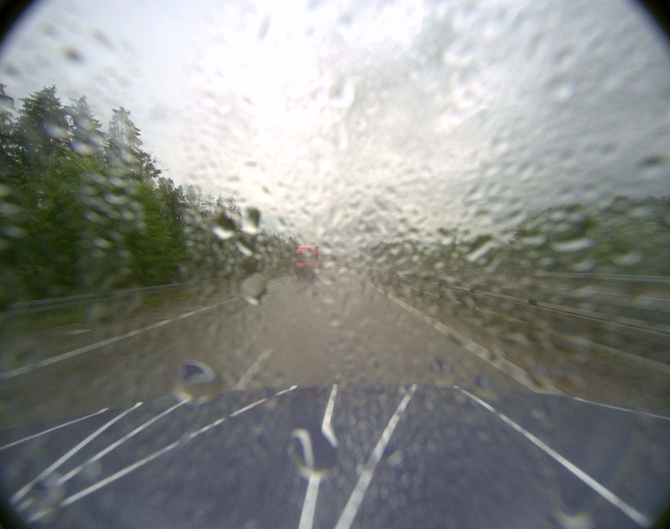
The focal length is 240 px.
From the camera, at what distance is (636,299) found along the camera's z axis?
34.3ft

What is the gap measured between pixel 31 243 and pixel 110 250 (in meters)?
2.54

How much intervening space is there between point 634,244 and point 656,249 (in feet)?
3.43

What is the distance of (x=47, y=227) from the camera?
28.7 feet

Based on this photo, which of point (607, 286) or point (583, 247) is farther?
point (583, 247)

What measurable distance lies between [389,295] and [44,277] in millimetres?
13602

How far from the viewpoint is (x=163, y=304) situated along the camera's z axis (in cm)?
1134

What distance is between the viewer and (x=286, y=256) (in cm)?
5179

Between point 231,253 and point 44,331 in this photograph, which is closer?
point 44,331

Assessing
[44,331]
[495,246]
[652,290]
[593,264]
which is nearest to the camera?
[44,331]

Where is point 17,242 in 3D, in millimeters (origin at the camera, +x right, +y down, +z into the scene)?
(-11059, -858, 8160)

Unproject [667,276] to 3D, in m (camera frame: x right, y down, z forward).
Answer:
(19.46, 0.53, 13.81)

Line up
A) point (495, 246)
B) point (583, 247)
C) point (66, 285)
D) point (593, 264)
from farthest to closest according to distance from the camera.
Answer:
point (495, 246) → point (583, 247) → point (593, 264) → point (66, 285)

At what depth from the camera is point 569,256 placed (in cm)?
2008

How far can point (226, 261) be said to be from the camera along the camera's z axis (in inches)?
950

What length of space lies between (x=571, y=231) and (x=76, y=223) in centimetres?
3264

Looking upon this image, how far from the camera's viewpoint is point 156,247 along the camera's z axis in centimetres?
1254

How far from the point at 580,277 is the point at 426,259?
35256mm

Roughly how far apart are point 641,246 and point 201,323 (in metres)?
25.2

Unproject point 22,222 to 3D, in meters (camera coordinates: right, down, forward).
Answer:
(-10.29, -1.46, 7.71)

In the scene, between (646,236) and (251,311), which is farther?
(646,236)

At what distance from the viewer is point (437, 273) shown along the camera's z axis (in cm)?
3727

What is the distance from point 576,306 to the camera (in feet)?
29.9
